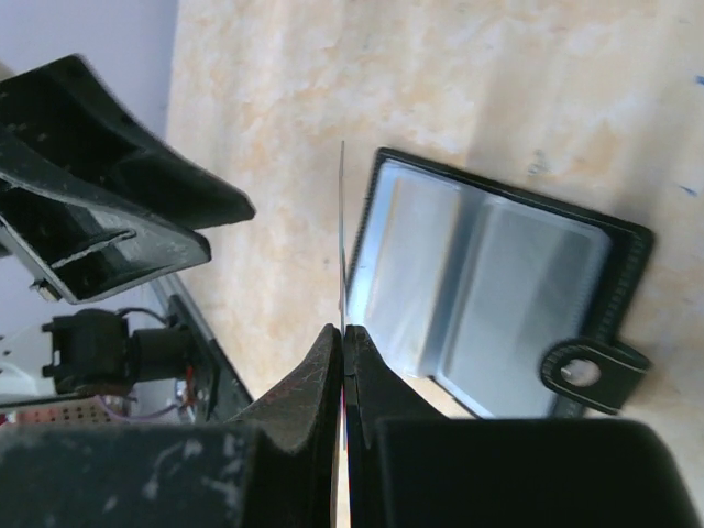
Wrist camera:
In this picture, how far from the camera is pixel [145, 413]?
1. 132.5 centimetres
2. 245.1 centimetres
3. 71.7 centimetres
3
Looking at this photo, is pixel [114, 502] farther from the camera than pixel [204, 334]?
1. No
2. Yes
1
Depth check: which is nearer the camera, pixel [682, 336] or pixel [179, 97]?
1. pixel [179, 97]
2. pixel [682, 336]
2
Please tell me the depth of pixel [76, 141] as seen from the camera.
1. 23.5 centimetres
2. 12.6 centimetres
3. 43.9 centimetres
1
